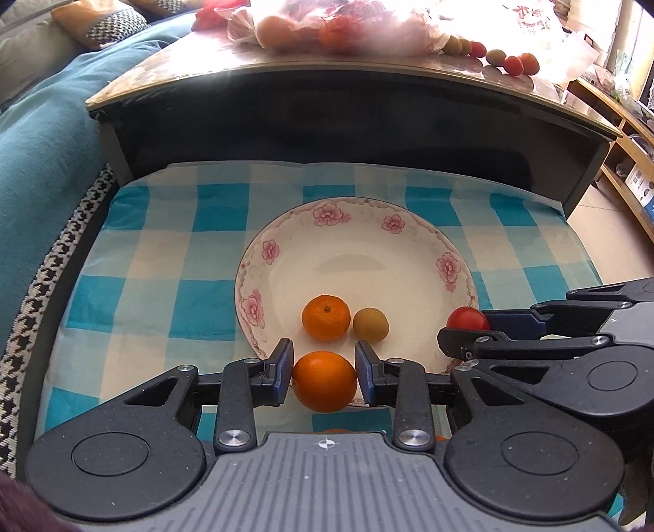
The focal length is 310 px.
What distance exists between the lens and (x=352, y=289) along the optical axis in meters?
0.25

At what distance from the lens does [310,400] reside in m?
0.13

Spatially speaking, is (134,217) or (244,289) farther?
(134,217)

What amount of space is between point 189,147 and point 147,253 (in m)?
0.11

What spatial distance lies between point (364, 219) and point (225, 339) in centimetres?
16.1

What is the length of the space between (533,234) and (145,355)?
41.8 cm

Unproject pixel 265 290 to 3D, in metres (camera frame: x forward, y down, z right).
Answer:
(0.235, 0.010, -0.047)

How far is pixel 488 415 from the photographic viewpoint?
2.44 inches

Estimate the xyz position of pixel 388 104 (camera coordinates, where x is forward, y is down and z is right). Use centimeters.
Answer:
(25.2, -16.3, 6.0)

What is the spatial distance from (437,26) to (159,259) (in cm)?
39.4

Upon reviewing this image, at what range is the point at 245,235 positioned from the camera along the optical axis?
11.35 inches

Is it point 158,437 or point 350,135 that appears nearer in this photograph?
point 158,437

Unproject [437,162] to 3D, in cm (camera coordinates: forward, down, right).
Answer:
(31.5, -13.1, 12.8)

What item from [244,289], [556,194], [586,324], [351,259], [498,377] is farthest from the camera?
[556,194]

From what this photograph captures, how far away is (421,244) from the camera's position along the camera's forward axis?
0.868 ft

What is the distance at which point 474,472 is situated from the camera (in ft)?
0.15

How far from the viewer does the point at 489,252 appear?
0.940ft

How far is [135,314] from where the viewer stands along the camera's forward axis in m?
0.23

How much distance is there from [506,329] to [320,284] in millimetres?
148

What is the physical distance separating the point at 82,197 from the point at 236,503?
348 millimetres

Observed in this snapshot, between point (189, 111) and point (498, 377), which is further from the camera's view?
point (189, 111)

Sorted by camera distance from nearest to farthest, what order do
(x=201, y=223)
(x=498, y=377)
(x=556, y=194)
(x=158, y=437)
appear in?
(x=158, y=437)
(x=498, y=377)
(x=201, y=223)
(x=556, y=194)

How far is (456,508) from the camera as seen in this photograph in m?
0.04
